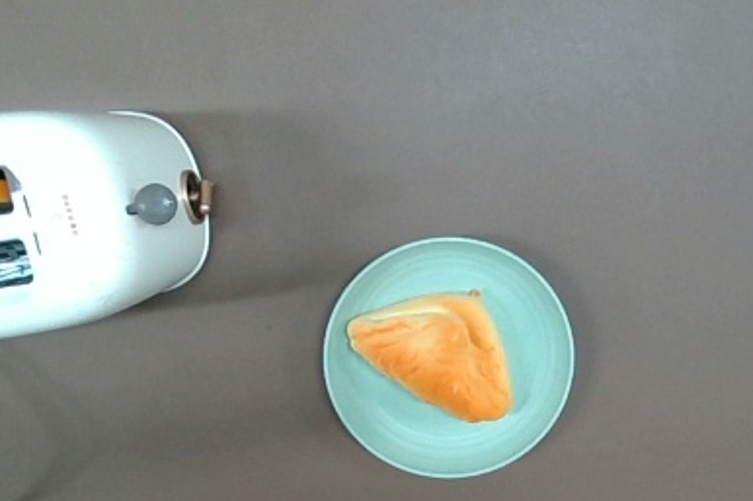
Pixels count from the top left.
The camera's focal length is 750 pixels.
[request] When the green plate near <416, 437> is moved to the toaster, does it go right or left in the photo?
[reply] Left
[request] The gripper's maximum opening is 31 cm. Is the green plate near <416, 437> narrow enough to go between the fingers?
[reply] Yes
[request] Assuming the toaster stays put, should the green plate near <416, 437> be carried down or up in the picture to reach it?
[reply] Up
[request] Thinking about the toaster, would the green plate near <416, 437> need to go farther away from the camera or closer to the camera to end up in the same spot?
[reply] Closer
